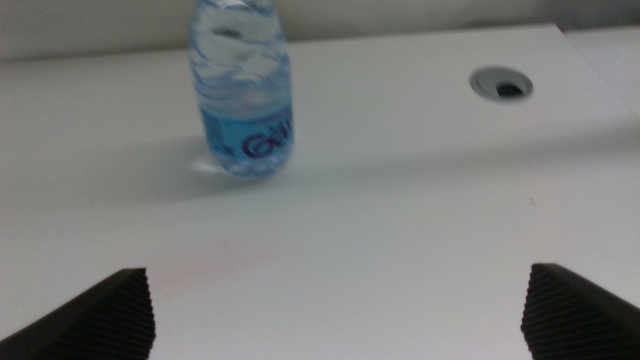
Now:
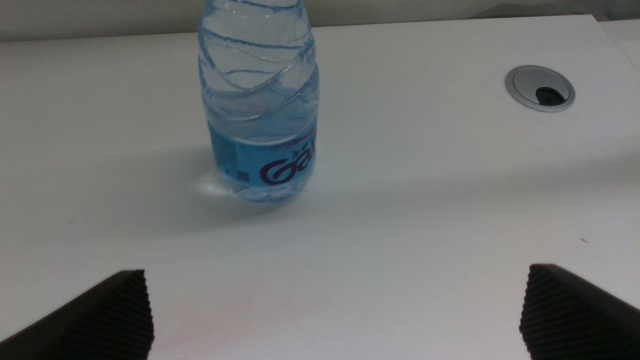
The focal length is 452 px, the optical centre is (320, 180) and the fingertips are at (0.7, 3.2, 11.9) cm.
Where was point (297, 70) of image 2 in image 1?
[270, 58]
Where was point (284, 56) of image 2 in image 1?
[258, 48]
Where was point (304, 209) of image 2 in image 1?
[286, 181]
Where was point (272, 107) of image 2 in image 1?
[250, 88]
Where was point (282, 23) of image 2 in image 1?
[256, 23]
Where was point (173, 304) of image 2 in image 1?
[165, 255]
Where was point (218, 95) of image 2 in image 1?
[206, 81]
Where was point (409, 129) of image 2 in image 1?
[380, 118]
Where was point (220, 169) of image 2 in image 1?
[211, 148]
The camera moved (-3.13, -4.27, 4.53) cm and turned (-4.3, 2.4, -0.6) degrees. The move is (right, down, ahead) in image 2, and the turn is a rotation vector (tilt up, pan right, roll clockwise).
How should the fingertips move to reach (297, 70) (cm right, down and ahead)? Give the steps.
Same point in image 1: (270, 58)
Lens distortion: small
With the camera's turn undone = (270, 58) rotated by (4.3, -2.4, 0.6) degrees = (251, 19)
Parallax in y = 19 - 70 = -51 px
Pixels from centre = 19 - 180 = -161 px
Depth = (focal length * move down - pixels from centre * move ahead) / parallax = (452 * (-4.27) - (-161) * 4.53) / (-51) = (-1930.04 - (-729.33)) / (-51) = -1200.71 / (-51) = 23.5 cm
Right of the camera = (x - centre x) * depth / focal length = (297 - 320) * 23.5 / 452 = -1.2 cm
Down from the camera = (y - centre y) * depth / focal length = (70 - 180) * 23.5 / 452 = -5.7 cm
From the fingertips = (right, down, depth) - fingertips = (-1.2, -5.7, 23.5) - (0.7, 3.2, 11.9) = (-1.9, -8.9, 11.6) cm
Would closing now pinch that exact spot? no
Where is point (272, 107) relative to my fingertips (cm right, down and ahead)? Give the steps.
Same point in image 1: (250, 88)
Lens distortion: small
With the camera's turn undone = (250, 88) rotated by (4.3, -2.4, 0.6) degrees = (230, 50)
Parallax in y = 50 - 107 = -57 px
Pixels from centre = 50 - 180 = -130 px
Depth = (focal length * move down - pixels from centre * move ahead) / parallax = (452 * (-4.27) - (-130) * 4.53) / (-57) = (-1930.04 - (-588.9)) / (-57) = -1341.14 / (-57) = 23.5 cm
Right of the camera = (x - centre x) * depth / focal length = (272 - 320) * 23.5 / 452 = -2.5 cm
Down from the camera = (y - centre y) * depth / focal length = (107 - 180) * 23.5 / 452 = -3.8 cm
From the fingertips = (right, down, depth) - fingertips = (-2.5, -3.8, 23.5) - (0.7, 3.2, 11.9) = (-3.2, -7.0, 11.6) cm
Would closing now pinch that exact spot? no
